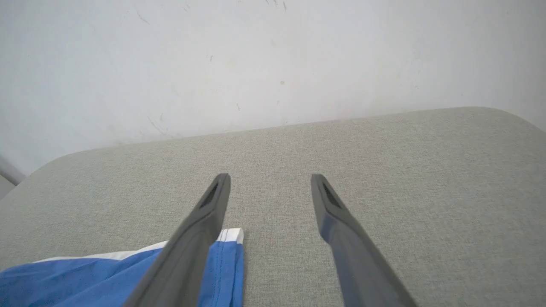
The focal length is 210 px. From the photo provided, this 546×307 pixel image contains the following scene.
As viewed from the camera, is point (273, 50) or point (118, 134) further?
point (118, 134)

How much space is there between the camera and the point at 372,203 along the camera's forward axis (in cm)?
24.2

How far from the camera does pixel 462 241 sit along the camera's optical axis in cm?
19.6

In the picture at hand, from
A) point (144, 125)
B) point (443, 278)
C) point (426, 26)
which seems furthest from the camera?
point (144, 125)

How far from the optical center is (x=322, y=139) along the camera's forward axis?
0.362 metres

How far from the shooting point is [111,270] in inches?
8.35

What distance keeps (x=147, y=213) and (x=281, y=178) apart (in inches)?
7.42

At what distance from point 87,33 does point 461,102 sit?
898mm

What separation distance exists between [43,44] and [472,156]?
878mm

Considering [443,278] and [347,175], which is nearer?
[443,278]

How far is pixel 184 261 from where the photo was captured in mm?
64

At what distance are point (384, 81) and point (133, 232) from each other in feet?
1.842

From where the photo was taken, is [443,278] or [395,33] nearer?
[443,278]

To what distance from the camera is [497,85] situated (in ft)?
1.552

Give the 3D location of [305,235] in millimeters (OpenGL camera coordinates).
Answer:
(36, -88, -224)

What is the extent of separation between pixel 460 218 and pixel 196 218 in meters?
0.268

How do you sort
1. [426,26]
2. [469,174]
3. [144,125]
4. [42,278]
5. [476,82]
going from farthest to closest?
[144,125] → [476,82] → [426,26] → [469,174] → [42,278]

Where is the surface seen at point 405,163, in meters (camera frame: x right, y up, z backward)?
(0.183, -0.015, -0.284)

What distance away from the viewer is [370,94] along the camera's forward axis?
509 millimetres

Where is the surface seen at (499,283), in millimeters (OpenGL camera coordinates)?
(195, -112, -165)

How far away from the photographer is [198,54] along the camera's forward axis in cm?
47.0

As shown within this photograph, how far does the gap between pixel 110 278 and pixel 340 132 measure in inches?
14.45

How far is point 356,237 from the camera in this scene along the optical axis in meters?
0.072
